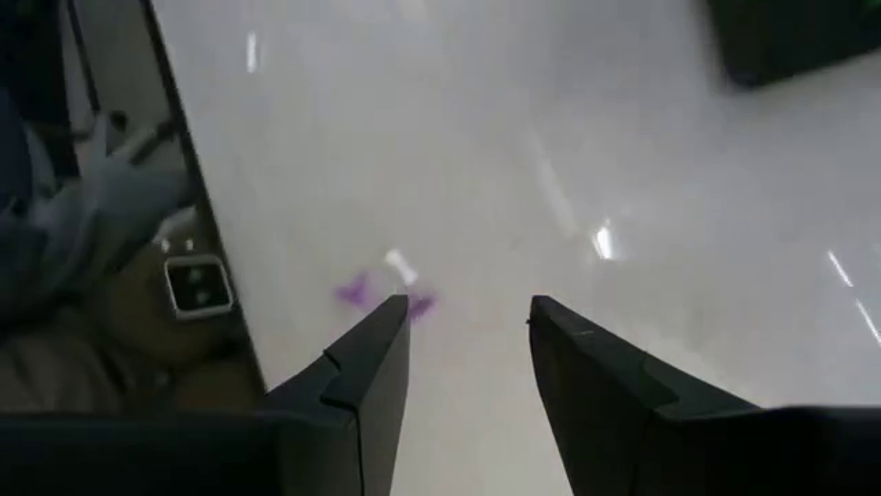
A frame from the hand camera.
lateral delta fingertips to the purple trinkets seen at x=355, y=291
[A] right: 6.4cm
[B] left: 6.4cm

[B] left: 6.4cm

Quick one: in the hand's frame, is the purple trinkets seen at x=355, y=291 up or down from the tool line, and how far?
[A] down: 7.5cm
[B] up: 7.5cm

[A] down: 7.5cm

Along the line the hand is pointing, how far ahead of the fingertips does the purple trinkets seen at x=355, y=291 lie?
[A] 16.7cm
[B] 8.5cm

[A] 16.7cm

